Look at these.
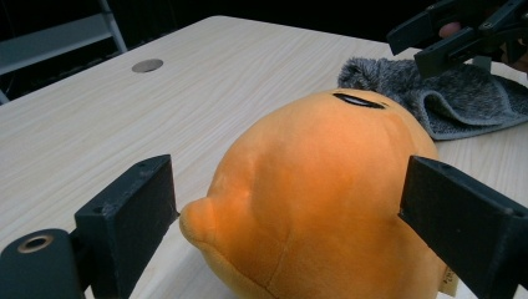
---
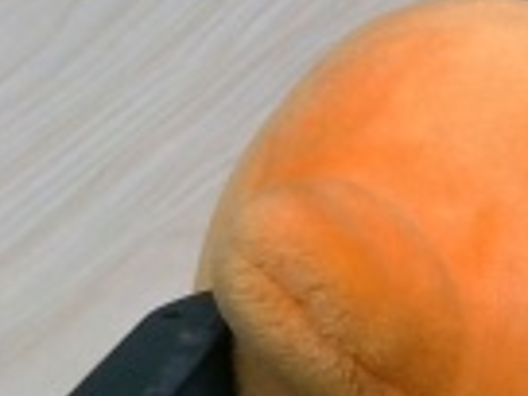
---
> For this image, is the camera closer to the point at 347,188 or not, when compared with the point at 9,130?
yes
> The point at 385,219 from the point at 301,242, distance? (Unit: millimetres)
It's about 9 millimeters.
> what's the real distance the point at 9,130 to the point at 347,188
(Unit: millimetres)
My estimate is 224 millimeters.
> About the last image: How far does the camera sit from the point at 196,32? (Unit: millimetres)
Around 318 millimeters.
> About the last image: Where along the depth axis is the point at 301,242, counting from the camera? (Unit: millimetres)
I'd estimate 83 millimeters.
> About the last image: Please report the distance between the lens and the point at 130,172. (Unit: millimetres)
The point at 130,172 sits about 266 millimeters away.
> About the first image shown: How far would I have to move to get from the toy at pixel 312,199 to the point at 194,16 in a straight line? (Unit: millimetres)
Somewhere around 1446 millimeters.
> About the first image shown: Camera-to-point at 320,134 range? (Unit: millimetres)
Looks like 97 millimeters.
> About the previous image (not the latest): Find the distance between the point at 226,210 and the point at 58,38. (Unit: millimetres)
I'd say 2129 millimeters.
